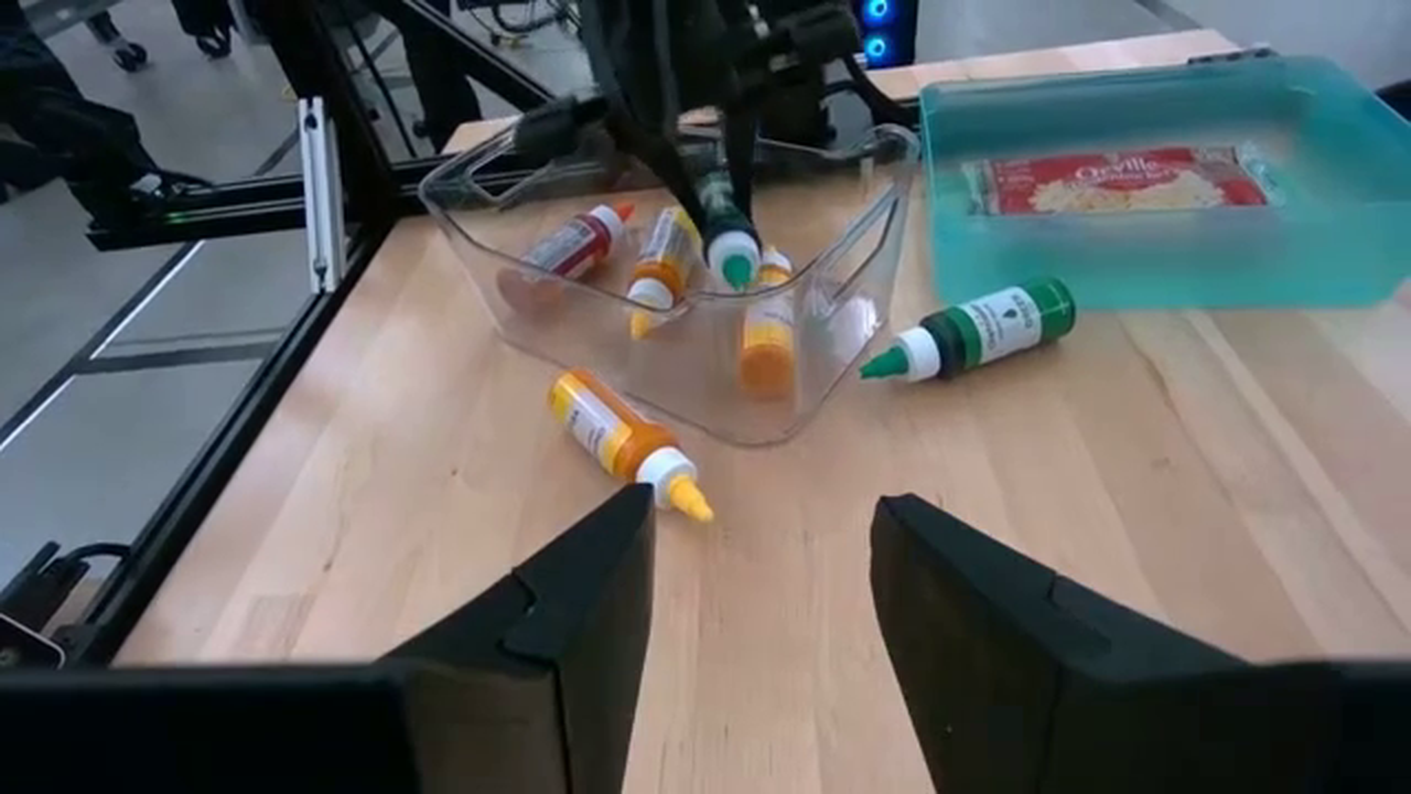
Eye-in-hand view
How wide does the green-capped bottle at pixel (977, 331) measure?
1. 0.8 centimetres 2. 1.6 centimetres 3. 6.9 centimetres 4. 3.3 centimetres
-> 4. 3.3 centimetres
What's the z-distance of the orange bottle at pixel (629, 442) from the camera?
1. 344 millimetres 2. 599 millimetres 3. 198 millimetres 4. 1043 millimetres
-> 1. 344 millimetres
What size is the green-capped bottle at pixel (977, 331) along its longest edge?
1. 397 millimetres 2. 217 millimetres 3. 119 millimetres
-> 3. 119 millimetres
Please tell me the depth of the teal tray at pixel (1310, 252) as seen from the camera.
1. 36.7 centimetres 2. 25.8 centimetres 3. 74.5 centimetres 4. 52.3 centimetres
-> 1. 36.7 centimetres
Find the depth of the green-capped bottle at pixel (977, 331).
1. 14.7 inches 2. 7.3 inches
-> 1. 14.7 inches
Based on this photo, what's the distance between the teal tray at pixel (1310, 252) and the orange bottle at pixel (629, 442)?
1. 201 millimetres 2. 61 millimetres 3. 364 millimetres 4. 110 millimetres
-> 3. 364 millimetres
